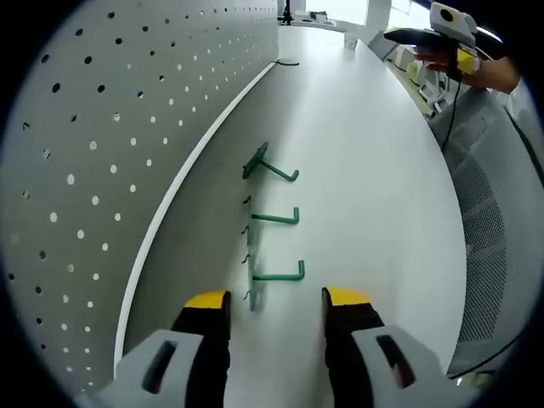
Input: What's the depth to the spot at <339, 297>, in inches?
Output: 3.7 inches
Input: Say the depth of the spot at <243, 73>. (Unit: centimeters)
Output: 22.3 centimeters
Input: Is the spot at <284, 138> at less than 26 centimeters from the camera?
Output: Yes
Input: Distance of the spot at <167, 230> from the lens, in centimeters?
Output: 14.5 centimeters
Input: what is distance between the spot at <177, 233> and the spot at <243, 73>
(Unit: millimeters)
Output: 250 millimeters
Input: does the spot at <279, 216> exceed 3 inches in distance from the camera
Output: Yes
